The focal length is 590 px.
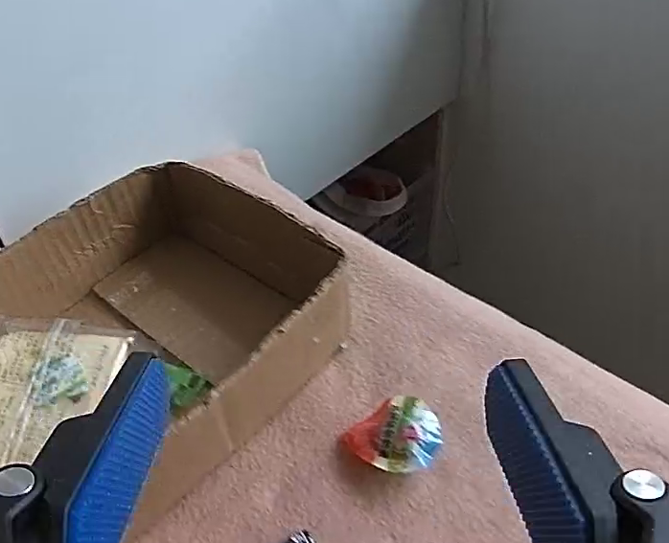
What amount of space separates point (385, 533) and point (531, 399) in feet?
0.618

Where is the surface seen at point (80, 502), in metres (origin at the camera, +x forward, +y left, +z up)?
(0.075, 0.036, -0.034)

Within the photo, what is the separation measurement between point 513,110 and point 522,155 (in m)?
0.066

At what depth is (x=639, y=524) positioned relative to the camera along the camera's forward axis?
69mm

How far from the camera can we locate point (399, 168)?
87.8 cm

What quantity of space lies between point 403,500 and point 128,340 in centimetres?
16.4

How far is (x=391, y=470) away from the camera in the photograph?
270mm

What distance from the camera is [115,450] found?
3.53 inches

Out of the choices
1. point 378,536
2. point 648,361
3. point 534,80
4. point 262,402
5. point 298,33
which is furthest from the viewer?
point 648,361

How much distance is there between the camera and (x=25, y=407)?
260 millimetres

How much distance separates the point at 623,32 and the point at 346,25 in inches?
12.53

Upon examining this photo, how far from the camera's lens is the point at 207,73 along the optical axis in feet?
1.525

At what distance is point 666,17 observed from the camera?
52.6cm

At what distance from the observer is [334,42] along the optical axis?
565mm

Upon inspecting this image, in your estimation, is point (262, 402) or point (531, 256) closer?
point (262, 402)

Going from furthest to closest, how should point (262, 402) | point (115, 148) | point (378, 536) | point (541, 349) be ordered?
point (115, 148)
point (541, 349)
point (262, 402)
point (378, 536)

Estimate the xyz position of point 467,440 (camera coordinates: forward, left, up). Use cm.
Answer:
(29.3, -6.9, -8.8)

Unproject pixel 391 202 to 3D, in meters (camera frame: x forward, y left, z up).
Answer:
(0.821, -0.080, 0.096)

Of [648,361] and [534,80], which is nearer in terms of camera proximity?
[534,80]

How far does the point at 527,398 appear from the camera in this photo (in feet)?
0.332

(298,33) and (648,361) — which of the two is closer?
(298,33)

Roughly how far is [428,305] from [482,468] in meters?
0.110

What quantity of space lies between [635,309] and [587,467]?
78.9 cm
